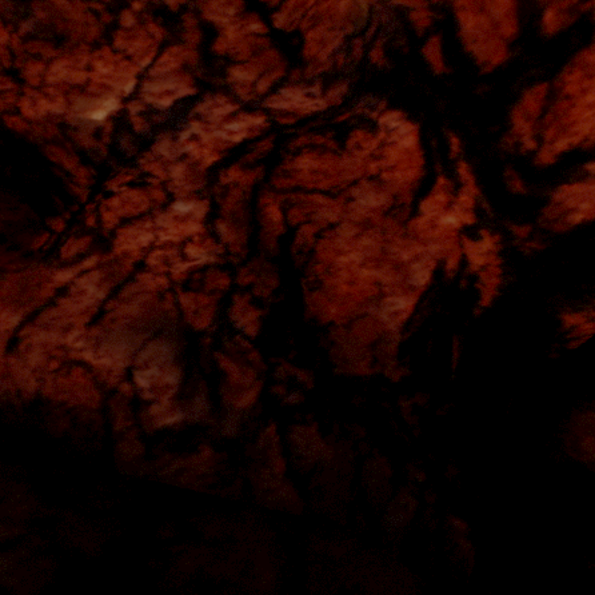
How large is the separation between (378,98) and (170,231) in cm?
277

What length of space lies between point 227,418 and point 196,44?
4302mm

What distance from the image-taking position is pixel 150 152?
4731 mm

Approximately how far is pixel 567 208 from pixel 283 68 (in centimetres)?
350

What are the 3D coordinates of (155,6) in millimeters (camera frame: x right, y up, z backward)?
(-1668, 3427, -4835)

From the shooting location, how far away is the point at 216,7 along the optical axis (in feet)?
16.3

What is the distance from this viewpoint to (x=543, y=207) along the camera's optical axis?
4291 millimetres

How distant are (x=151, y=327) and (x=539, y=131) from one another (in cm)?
441

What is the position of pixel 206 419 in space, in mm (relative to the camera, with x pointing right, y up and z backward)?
(-965, -1275, -4592)

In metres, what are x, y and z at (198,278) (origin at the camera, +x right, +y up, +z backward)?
(-1.09, 0.22, -4.69)

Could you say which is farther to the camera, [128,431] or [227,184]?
[227,184]

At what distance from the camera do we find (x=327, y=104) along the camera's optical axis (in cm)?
496

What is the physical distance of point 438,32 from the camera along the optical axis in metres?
4.35

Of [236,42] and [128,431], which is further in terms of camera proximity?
[236,42]

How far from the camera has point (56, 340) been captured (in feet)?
15.0

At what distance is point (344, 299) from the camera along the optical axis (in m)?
4.95

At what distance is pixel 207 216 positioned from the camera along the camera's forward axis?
4.83m

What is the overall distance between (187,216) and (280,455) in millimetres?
2791

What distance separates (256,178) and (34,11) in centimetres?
304

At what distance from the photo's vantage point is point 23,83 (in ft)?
15.0

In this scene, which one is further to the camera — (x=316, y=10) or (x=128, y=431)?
(x=316, y=10)
